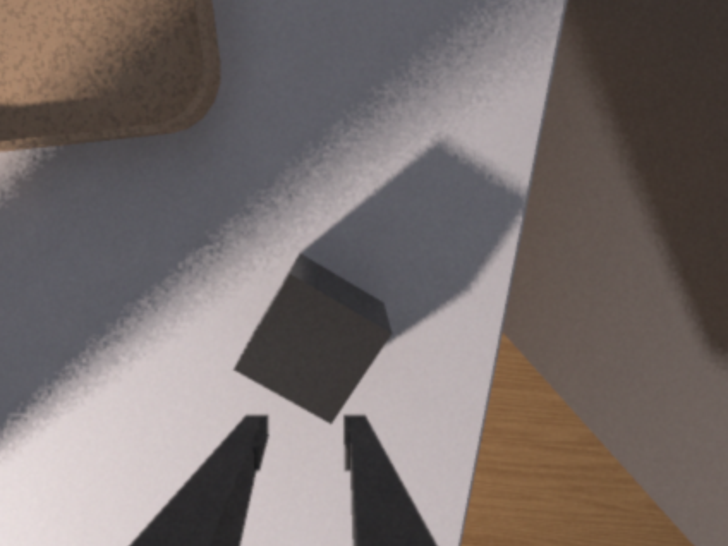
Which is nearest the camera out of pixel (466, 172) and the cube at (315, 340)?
the cube at (315, 340)
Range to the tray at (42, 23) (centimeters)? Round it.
roughly 23cm
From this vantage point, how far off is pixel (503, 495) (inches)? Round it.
roughly 52in
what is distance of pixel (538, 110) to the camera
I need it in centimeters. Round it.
roughly 24cm
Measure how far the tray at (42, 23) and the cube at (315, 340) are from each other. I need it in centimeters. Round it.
roughly 18cm
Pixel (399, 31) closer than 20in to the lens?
yes
